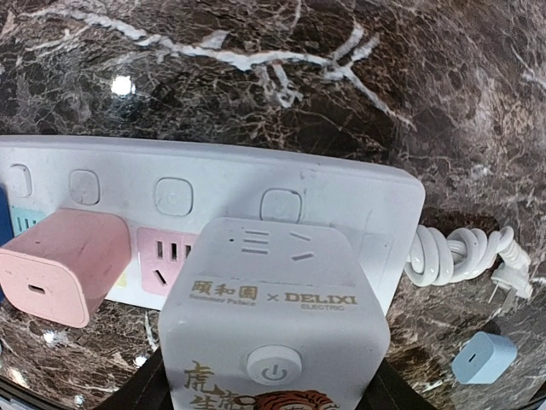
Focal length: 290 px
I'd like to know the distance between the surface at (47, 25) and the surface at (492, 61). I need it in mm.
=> Approximately 248 millimetres.
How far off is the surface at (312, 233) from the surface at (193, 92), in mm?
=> Approximately 82 millimetres.
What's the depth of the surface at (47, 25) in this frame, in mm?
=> Approximately 109 millimetres.
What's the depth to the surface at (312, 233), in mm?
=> Approximately 105 millimetres.
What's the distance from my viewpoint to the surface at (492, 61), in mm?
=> Approximately 114 millimetres.
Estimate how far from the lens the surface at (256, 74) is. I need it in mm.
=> Approximately 122 millimetres.
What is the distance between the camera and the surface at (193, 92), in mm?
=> Approximately 125 millimetres.
